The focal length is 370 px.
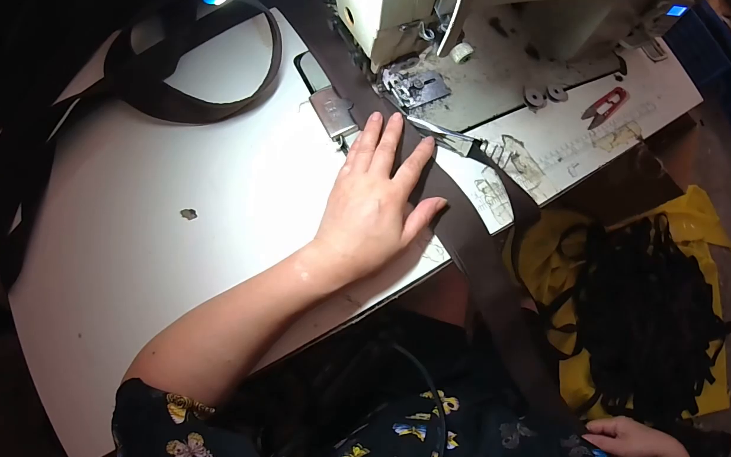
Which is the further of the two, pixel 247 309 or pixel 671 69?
pixel 671 69

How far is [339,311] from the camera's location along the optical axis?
34.5 cm

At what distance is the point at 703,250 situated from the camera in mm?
1138

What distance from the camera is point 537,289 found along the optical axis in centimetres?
107.7

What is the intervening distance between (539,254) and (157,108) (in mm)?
1125

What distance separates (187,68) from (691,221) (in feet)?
6.269

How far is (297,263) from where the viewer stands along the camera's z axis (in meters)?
0.307

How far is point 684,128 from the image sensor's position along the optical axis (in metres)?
0.776

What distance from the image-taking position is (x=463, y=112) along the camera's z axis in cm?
40.3

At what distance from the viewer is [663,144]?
2.453 ft

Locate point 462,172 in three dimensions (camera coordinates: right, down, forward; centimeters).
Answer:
(10.4, -6.1, 38.4)

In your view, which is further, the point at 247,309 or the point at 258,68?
the point at 258,68

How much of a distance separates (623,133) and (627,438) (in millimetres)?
423

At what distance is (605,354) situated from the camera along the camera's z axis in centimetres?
100.9

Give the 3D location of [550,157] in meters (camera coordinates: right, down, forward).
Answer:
(0.221, -0.089, 0.397)

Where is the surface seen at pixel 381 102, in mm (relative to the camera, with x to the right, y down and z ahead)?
(15, -138, 387)

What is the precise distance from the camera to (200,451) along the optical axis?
20.6 cm

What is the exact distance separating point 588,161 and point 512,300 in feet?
0.687

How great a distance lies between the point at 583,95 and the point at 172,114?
52.0 cm

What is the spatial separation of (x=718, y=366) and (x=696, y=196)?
0.872m

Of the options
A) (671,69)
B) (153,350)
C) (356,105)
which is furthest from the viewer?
(671,69)

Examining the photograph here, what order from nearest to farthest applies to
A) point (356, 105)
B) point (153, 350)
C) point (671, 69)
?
point (153, 350), point (356, 105), point (671, 69)
